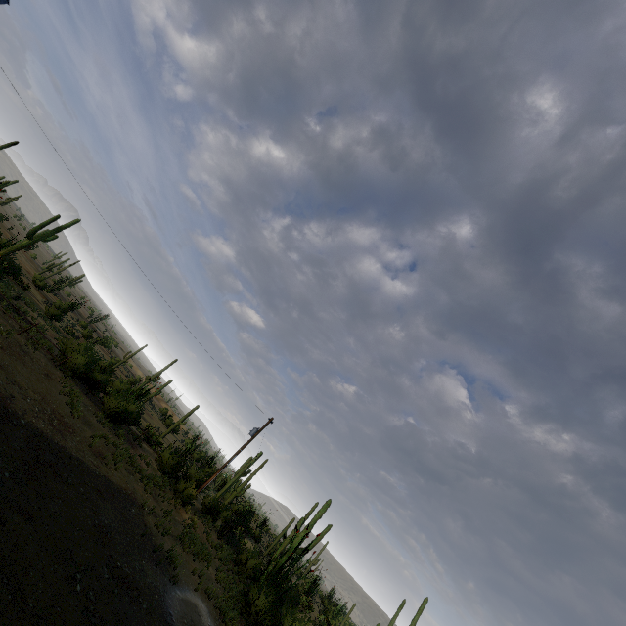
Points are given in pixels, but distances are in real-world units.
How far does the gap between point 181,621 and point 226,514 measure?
1663cm

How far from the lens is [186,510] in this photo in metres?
20.2

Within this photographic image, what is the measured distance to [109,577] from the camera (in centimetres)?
808

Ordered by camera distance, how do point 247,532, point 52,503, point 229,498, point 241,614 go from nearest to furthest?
point 52,503 → point 241,614 → point 229,498 → point 247,532

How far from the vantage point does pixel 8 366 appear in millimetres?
12273

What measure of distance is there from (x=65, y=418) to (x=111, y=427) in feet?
21.0

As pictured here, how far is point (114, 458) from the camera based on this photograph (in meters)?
15.4

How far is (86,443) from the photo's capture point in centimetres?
1398

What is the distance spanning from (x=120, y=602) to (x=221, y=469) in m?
14.8

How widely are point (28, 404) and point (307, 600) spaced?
44.6 m

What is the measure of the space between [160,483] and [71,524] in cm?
1160

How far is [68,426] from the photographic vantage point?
1347 centimetres

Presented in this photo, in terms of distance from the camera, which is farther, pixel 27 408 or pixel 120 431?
pixel 120 431

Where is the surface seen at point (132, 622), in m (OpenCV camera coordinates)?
(-4.43, 7.60, 7.69)

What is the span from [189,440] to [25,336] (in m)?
62.9

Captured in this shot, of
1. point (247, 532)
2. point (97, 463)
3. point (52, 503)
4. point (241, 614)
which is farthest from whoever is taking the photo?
point (247, 532)

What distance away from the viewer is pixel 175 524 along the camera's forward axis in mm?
16969

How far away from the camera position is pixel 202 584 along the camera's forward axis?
14.2 metres

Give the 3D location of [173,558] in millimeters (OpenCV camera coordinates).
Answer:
(-5702, 10064, 12805)

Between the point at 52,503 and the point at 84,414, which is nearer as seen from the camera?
the point at 52,503

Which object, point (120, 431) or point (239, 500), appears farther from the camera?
point (239, 500)

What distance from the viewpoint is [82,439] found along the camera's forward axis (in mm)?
13844

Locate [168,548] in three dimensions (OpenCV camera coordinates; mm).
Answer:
(-6316, 10299, 13703)
